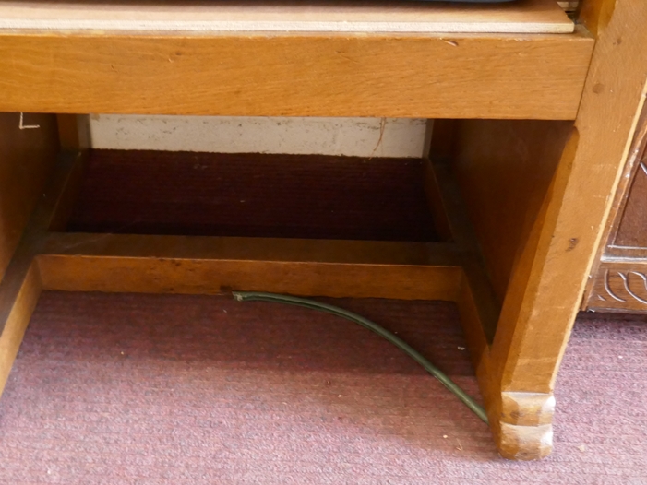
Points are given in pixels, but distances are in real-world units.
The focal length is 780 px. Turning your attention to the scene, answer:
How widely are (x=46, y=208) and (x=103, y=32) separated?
0.56 m

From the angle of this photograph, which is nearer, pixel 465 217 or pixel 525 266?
pixel 525 266

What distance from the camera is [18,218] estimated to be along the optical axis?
1065mm

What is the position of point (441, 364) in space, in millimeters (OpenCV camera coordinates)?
(151, 159, 1041)

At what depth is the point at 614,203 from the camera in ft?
3.15

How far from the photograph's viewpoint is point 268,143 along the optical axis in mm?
1469

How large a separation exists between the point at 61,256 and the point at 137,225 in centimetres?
20

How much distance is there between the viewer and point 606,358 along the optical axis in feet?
3.55

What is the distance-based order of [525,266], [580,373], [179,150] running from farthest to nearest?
[179,150] > [580,373] > [525,266]

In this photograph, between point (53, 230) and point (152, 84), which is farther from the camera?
point (53, 230)

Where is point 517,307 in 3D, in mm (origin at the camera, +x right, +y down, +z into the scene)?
(209, 71, 881)

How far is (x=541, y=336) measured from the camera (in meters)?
0.87

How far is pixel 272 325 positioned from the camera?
42.4 inches

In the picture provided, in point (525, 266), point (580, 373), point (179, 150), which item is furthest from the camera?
point (179, 150)

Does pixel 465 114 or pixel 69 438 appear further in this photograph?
pixel 69 438

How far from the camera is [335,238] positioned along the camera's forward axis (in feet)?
4.10

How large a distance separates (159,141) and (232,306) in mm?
483

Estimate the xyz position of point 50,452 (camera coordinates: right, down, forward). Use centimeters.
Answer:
(-31, 24, 87)

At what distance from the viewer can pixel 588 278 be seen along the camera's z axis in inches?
40.1

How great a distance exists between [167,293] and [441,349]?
1.28 ft

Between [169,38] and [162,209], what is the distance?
2.16 feet

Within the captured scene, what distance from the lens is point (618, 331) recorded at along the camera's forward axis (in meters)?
1.13

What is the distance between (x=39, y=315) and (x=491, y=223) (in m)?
0.64
